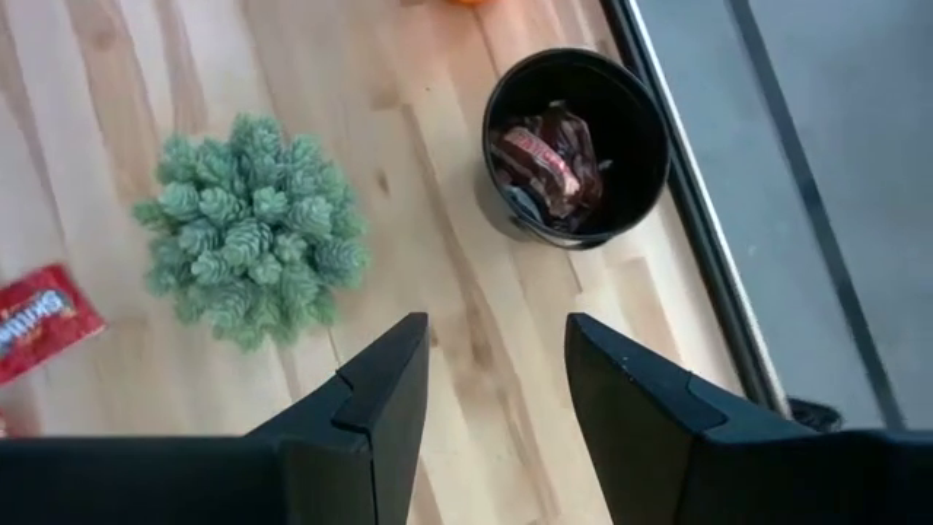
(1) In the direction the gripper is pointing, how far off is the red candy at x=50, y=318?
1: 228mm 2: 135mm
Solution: 1
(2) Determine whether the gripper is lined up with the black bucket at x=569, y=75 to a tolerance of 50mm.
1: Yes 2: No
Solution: 2
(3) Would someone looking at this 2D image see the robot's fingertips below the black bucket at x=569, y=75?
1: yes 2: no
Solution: 1
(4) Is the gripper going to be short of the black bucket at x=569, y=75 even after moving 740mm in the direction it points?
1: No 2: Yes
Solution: 1
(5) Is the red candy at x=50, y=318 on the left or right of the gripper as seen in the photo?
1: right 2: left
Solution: 2
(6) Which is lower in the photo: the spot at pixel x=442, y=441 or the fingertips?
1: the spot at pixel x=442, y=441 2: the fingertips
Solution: 1
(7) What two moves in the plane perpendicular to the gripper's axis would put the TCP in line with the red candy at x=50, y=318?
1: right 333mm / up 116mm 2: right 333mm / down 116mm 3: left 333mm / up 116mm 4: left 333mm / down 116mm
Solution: 4
